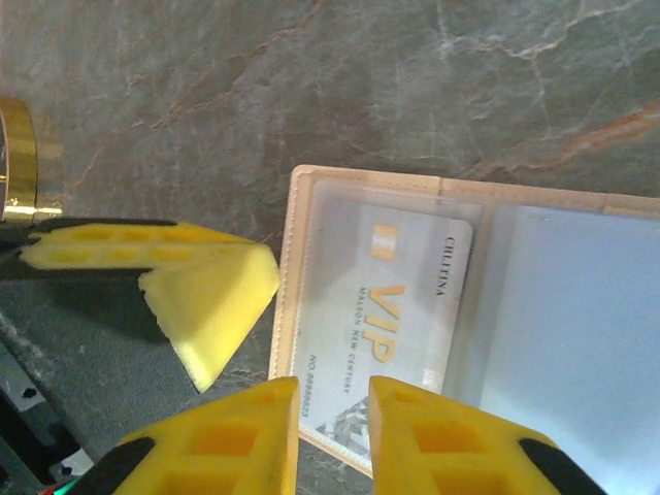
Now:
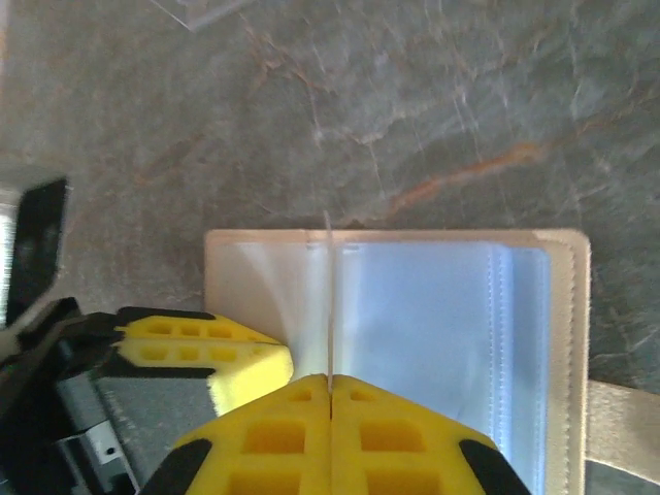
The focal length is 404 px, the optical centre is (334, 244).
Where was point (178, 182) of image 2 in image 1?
[230, 110]
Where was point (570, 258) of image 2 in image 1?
out of view
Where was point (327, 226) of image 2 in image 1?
[453, 173]
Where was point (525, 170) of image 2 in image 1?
out of view
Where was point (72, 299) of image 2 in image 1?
moved
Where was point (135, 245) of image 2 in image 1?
[172, 188]
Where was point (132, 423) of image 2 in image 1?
moved
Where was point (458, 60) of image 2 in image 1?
out of view
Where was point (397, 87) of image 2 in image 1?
out of view
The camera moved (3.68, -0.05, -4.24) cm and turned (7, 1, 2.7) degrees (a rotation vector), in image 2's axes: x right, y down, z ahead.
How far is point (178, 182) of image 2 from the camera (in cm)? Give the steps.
Match in image 1: (230, 110)
Lens distortion: small
Corrected for the turn = (230, 110) rotated by (-7, -1, -2.7) degrees = (221, 167)
Parallax in x = 221 - 178 = 43 px
Pixels from centre = 221 - 334 = -113 px
Depth = (focal length * move right - pixels from centre * move ahead) / parallax = (404 * 3.68 - (-113) * (-4.24)) / 43 = (1486.72 - 479.12) / 43 = 1007.6 / 43 = 23.4 cm
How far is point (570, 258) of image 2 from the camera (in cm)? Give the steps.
Match in image 1: out of view, so can't triangulate
Depth ≈ 11.2 cm
